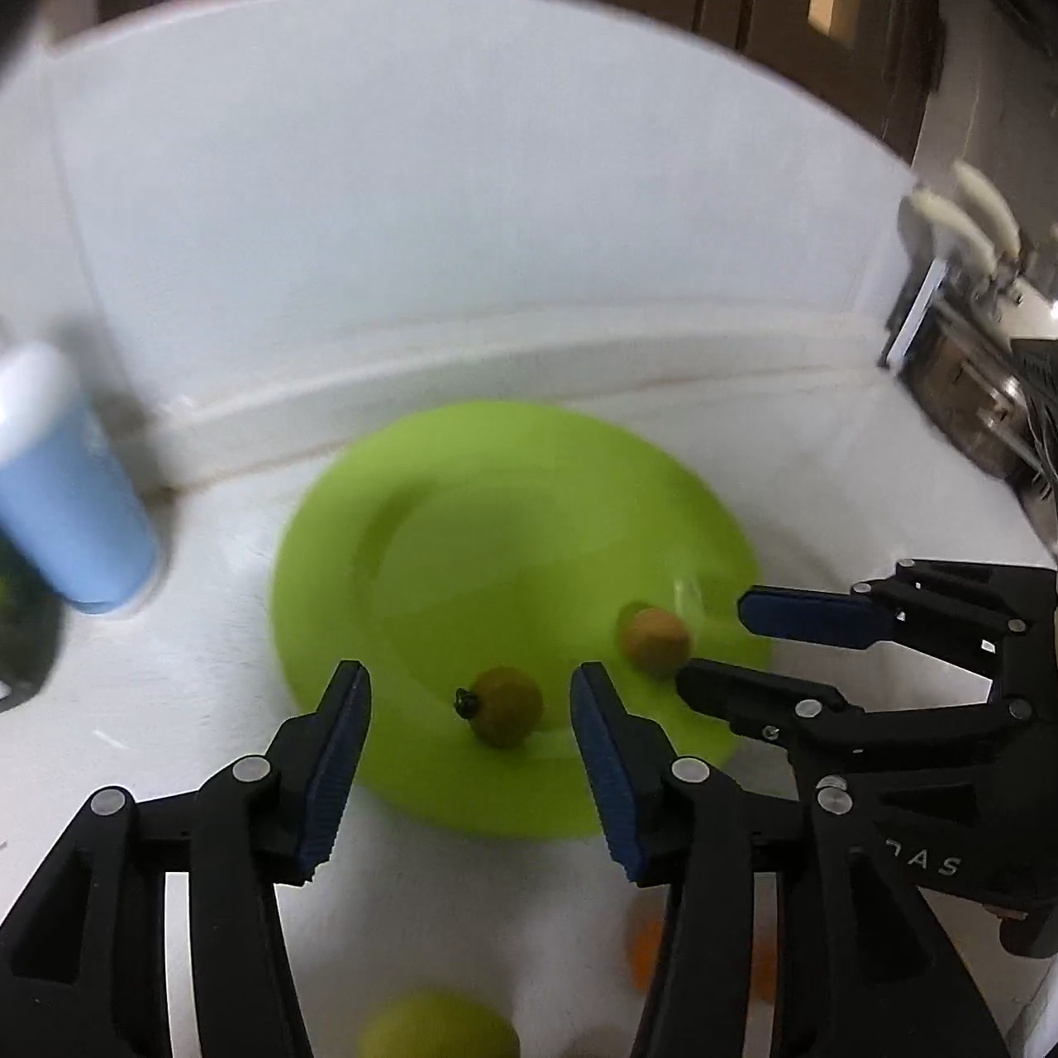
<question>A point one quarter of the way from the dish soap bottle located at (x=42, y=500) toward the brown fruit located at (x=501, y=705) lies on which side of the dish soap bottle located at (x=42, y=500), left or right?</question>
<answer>right</answer>
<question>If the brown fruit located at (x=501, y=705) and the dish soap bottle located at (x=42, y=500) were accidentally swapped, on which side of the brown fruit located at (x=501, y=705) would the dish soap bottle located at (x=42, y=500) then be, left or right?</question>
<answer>right</answer>
